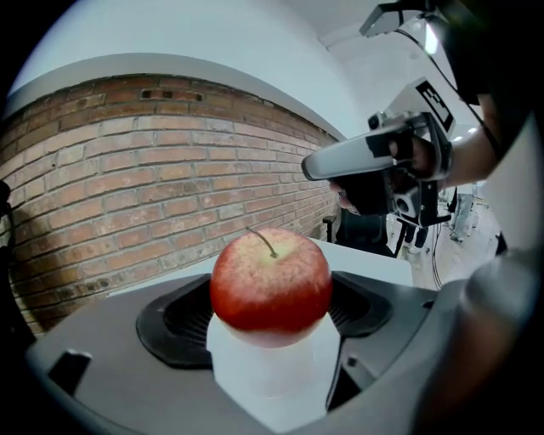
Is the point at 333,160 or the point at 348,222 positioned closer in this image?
the point at 333,160

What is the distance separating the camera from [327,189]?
111.9cm

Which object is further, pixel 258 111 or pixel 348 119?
pixel 348 119

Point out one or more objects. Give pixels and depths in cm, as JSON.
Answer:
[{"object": "fruit", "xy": [269, 280], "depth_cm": 5.4}]

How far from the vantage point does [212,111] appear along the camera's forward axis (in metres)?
0.37

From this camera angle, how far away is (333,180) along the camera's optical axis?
0.14 m

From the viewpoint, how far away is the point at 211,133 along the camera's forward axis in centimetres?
39.0

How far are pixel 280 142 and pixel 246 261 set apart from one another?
70.8 cm

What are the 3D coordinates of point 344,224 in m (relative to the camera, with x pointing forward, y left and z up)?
(1.166, -0.707, -0.088)

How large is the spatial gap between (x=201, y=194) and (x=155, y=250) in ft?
0.77

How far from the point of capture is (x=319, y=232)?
1075 mm

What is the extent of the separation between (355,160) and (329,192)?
1.17 metres

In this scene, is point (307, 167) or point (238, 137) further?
point (238, 137)

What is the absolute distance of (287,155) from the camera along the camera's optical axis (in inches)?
27.01

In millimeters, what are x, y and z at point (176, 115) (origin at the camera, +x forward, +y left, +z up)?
(294, 312, 325)

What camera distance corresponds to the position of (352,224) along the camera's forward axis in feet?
3.70

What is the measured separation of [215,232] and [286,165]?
1.670 ft

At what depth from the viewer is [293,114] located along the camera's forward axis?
681 mm
